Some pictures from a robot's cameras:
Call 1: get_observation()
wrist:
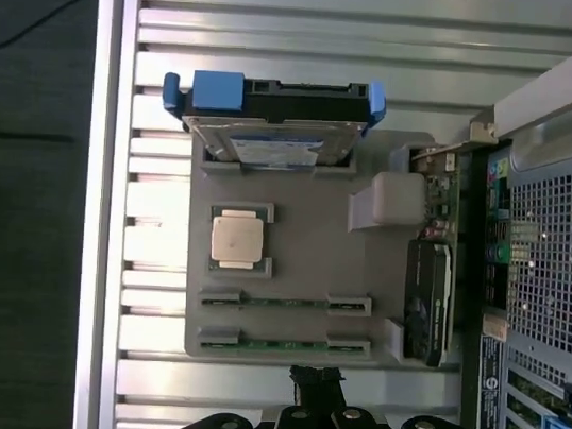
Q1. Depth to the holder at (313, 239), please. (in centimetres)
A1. Roughly 36.9 centimetres.

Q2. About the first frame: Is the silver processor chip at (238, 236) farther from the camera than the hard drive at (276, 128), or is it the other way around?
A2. The silver processor chip is further.

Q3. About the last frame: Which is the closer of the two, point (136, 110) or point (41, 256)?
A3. Point (136, 110), by the look of it.

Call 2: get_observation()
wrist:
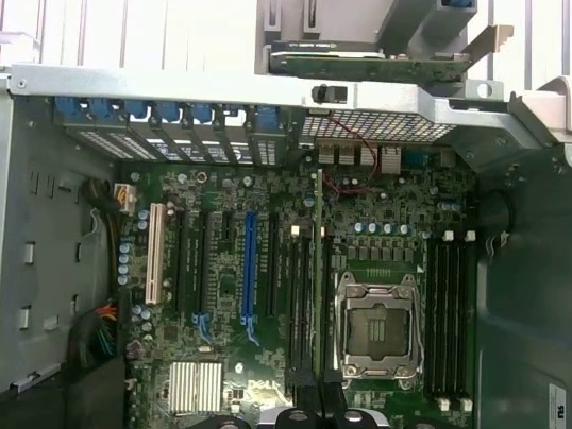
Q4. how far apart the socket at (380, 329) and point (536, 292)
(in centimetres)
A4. Estimated: 13.1 centimetres.

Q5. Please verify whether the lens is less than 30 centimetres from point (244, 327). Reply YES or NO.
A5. NO.

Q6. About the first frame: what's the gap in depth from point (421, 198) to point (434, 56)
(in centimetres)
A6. Roughly 15.5 centimetres farther from the camera.

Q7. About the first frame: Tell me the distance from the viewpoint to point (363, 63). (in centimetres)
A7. The depth is 38.9 centimetres.

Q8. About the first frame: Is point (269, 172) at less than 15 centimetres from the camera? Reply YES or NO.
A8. NO.

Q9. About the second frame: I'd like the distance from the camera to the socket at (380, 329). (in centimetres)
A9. 36.9 centimetres from the camera.

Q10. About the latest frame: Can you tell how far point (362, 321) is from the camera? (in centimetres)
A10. I'd estimate 37.0 centimetres.

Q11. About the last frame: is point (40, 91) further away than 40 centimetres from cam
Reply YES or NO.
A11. NO.

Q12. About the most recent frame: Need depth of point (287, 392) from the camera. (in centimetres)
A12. 36.3 centimetres.

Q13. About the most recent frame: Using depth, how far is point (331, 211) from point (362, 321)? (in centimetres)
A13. Around 10.2 centimetres, point to point.

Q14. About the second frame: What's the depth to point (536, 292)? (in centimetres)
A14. It's 29.4 centimetres away.

